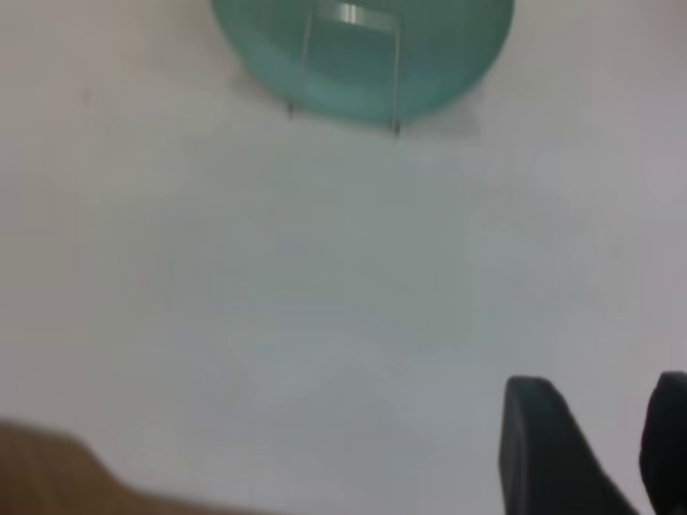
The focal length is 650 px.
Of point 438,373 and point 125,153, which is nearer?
point 438,373

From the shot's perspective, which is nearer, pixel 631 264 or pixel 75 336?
pixel 75 336

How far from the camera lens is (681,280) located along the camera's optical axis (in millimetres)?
488

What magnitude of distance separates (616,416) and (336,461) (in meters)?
0.190

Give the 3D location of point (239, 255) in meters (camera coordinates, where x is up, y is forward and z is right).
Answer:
(0.005, 0.469, -0.070)

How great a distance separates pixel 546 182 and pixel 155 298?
31.1 centimetres

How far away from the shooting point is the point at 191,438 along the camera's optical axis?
0.411 m

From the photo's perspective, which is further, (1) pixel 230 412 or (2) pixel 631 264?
(2) pixel 631 264

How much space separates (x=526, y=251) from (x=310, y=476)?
227 millimetres

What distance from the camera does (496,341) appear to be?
456mm

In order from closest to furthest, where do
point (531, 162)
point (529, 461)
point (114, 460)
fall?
point (529, 461), point (114, 460), point (531, 162)

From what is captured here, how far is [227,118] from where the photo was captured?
52.1cm

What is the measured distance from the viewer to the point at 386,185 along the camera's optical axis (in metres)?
0.506

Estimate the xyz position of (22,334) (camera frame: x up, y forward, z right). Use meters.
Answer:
(-0.047, 0.433, -0.207)

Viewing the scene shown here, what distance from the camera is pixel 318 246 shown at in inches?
18.82

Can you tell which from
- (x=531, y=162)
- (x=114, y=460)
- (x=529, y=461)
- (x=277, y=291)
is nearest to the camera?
(x=529, y=461)

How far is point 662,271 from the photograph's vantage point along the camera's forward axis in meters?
0.490

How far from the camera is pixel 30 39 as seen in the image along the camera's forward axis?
539mm

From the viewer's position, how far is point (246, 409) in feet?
1.383

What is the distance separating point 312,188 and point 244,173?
54mm

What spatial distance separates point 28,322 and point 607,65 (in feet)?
1.665

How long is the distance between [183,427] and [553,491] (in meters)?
0.358

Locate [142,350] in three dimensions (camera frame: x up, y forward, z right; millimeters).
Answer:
(-58, 434, -129)
